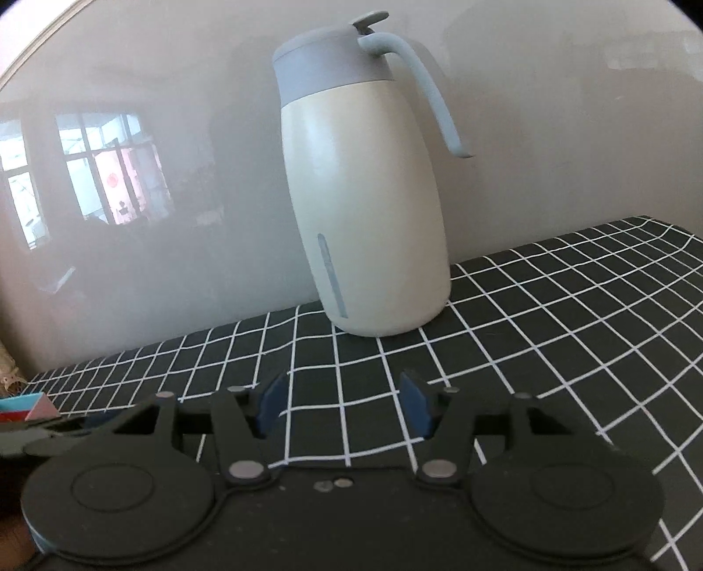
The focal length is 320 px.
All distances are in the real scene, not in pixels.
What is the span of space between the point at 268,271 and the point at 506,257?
11.47 inches

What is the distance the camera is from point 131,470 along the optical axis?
48 mm

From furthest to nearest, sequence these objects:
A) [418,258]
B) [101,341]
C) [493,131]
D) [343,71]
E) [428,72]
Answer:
1. [101,341]
2. [493,131]
3. [418,258]
4. [343,71]
5. [428,72]

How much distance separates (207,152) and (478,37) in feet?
1.173

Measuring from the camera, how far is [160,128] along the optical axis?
1.016 feet

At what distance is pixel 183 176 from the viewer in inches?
13.31

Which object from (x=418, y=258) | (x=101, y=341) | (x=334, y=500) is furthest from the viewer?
(x=101, y=341)

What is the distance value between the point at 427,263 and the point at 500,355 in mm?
97

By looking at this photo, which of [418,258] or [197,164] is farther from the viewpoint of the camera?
[197,164]

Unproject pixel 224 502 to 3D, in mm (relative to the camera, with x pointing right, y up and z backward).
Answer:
(-21, -36, -46)

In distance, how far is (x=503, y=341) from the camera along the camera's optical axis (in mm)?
244

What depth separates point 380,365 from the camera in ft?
0.859

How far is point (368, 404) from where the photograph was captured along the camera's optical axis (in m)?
0.227

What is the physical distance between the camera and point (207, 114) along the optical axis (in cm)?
31.0

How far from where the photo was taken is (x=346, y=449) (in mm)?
196

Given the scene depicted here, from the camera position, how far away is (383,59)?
8.23 inches

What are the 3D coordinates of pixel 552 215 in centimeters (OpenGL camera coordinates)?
(28.5, 11.3, -37.4)

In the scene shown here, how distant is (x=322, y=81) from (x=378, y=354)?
224 mm

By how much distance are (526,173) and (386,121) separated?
0.802 ft

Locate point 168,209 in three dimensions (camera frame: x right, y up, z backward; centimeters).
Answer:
(-21.8, 10.9, -35.3)

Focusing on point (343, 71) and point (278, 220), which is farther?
point (278, 220)

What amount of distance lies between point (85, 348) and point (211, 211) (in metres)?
0.355
